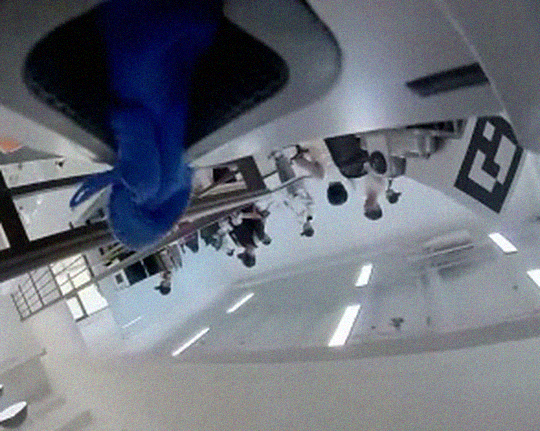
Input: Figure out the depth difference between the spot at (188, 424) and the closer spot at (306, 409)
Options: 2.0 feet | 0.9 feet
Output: 2.0 feet
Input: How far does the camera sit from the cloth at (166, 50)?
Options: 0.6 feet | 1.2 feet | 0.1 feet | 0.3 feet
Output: 0.3 feet
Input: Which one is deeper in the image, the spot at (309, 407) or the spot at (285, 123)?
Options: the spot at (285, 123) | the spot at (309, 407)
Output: the spot at (309, 407)
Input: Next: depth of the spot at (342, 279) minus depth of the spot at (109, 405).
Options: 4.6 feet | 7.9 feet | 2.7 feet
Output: 7.9 feet
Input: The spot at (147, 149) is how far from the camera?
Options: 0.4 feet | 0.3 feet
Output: 0.3 feet
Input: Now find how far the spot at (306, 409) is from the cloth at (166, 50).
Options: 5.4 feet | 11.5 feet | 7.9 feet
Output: 7.9 feet
